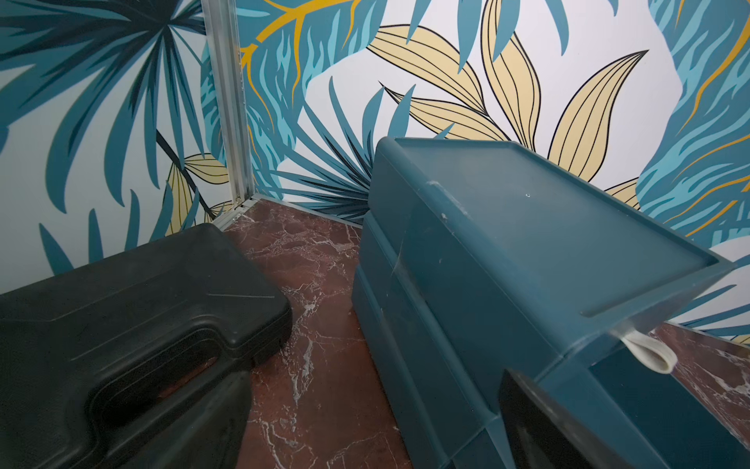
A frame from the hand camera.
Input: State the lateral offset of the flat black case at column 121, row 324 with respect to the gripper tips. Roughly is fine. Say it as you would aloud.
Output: two hundred twenty-eight millimetres left
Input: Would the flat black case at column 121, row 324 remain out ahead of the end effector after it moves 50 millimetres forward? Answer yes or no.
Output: yes
